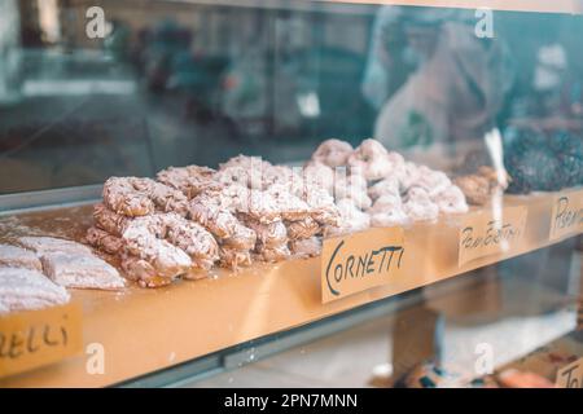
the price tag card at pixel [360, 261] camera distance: 1.21 metres
